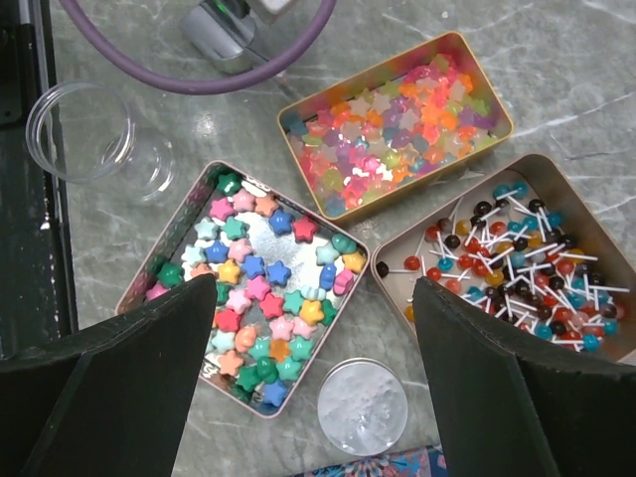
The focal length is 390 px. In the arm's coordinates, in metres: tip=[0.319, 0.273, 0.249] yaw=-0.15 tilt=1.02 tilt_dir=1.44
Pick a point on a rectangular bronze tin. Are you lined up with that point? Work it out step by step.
Rectangular bronze tin: at (451, 44)
Spot straight below the gripper: (330, 290)
Error right in the image ≈ 0.116 m
Error up in the image ≈ 0.235 m
Image right, in the arm's axes = (cos(yaw), sin(yaw)) = (cos(-0.15), sin(-0.15)) = (0.989, -0.149)
Image up, in the arm's axes = (-sin(yaw), cos(yaw)) = (0.149, 0.989)
Move = error right * image right + error up * image up = 0.116 * (0.989, -0.149) + 0.235 * (0.149, 0.989) = (0.150, 0.215) m
Goal = tip + move = (0.319, 0.273) + (0.150, 0.215) = (0.469, 0.488) m
Length of the move = sqrt(0.150^2 + 0.215^2) = 0.262 m
Lined up (within 0.02 m)? 0.262 >= 0.02, so no
